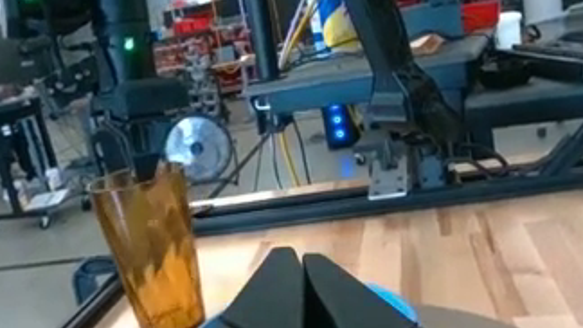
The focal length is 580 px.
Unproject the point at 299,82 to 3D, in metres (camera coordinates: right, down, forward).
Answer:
(0.014, -0.159, 1.144)

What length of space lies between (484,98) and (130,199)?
0.73 metres

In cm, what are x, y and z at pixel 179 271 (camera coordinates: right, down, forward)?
(-10.7, 10.1, 54.2)

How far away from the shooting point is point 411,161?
0.77 metres

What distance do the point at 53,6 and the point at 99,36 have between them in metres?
0.04

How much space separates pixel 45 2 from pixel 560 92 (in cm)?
80.8

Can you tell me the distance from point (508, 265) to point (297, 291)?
540 mm

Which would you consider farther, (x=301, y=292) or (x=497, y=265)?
(x=497, y=265)

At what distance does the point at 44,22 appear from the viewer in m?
0.48

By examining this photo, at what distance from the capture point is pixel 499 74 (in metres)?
1.09

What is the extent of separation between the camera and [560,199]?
0.70 metres

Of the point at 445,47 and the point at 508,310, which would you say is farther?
the point at 445,47

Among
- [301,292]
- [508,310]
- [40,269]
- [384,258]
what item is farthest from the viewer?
[40,269]

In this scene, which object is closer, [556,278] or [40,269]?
[556,278]

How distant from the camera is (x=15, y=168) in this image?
13.828 feet

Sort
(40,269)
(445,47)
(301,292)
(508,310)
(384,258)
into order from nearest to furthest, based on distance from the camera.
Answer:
(301,292), (508,310), (384,258), (445,47), (40,269)

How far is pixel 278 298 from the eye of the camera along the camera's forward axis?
8.3cm

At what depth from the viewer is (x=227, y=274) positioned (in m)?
0.70

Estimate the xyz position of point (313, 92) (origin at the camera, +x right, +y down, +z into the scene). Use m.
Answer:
(0.040, -0.132, 1.095)

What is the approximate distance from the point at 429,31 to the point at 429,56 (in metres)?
0.20

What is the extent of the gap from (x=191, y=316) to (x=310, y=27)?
3.042ft

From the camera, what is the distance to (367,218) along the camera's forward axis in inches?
29.96

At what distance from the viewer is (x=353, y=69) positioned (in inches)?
44.60
